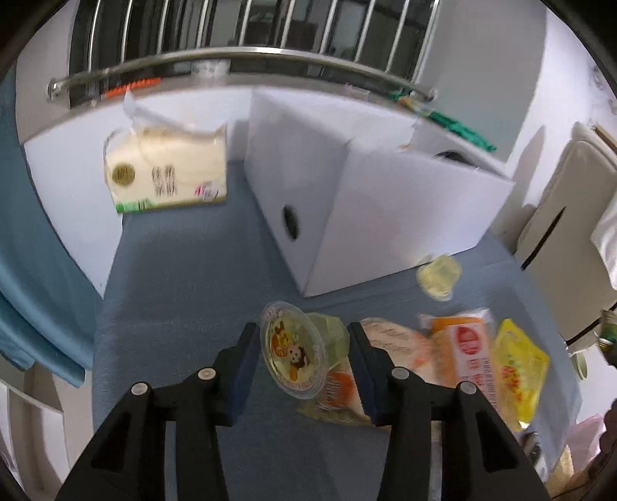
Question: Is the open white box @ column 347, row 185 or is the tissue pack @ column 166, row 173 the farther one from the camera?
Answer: tissue pack

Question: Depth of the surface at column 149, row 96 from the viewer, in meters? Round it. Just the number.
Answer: 0.20

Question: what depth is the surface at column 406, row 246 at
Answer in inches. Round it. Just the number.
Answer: 7

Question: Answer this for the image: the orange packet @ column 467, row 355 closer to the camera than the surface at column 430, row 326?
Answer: yep

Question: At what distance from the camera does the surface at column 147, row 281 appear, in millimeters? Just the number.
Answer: 159

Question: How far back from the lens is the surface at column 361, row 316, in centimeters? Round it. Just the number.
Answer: 18

